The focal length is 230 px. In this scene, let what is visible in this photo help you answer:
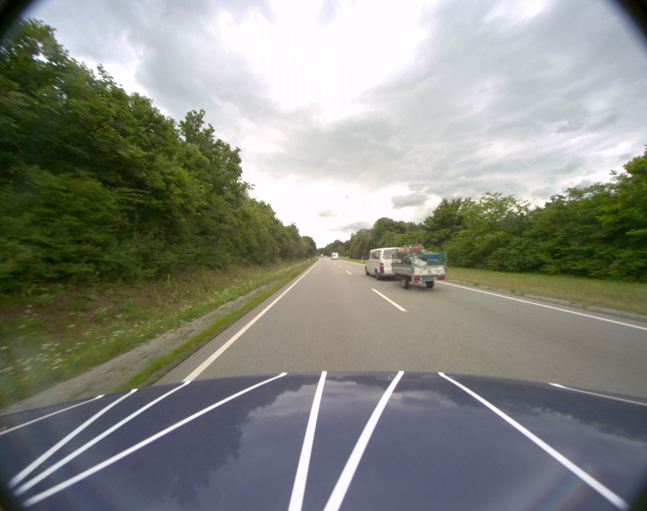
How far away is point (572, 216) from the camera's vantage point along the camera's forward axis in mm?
18952

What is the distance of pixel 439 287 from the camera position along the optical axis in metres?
6.63

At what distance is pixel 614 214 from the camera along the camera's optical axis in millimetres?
16536

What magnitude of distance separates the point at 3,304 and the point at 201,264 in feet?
29.9

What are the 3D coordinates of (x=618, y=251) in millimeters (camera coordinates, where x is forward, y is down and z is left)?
(14130, -417, -18274)

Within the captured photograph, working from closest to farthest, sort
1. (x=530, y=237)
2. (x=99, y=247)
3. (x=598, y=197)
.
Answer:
(x=99, y=247), (x=598, y=197), (x=530, y=237)

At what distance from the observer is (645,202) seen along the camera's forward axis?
12.9m

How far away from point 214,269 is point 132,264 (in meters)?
6.30

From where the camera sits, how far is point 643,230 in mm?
14368

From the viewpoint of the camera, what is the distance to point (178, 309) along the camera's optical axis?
8.22 metres

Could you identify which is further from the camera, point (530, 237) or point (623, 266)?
point (530, 237)

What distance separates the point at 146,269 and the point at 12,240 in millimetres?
4054

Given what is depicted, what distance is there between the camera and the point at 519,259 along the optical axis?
813 inches

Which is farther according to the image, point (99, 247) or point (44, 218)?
point (99, 247)

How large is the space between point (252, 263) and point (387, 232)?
54016 mm

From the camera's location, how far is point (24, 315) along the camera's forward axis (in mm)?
5060

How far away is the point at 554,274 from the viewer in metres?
18.5

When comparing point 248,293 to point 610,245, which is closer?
point 248,293

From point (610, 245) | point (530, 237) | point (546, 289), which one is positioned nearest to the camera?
point (546, 289)

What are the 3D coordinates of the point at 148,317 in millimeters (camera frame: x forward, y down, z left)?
(6994, 1838, 5434)

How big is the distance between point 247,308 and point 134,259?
15.2 ft

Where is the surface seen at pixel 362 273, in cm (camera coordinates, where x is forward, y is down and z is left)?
(1912, 134, -313)

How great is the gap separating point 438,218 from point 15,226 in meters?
41.7
